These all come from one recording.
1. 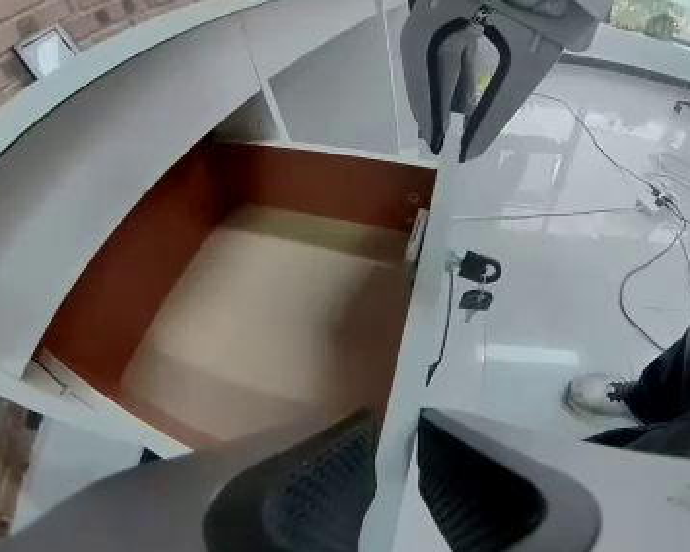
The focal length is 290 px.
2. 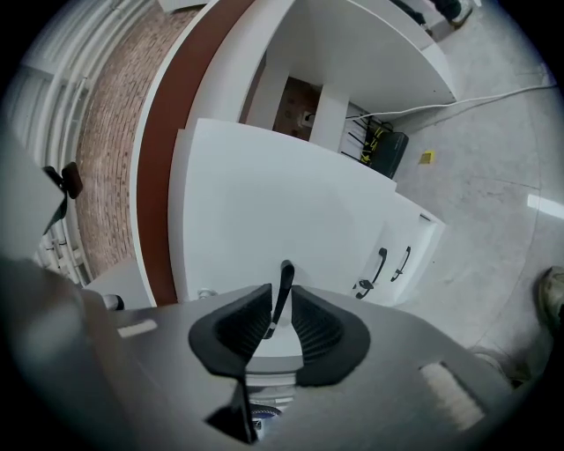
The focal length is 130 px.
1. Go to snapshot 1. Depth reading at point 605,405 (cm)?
46.0
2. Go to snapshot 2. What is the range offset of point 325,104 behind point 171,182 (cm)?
36.3
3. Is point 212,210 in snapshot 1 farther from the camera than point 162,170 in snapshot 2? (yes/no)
Yes
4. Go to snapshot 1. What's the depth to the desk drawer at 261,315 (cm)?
26.7
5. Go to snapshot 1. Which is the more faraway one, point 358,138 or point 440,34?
point 358,138
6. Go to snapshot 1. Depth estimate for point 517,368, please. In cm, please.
60.6
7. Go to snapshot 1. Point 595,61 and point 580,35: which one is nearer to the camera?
point 580,35
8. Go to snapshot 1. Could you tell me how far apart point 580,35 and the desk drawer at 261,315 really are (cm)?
31.5
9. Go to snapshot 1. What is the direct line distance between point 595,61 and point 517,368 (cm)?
268.4
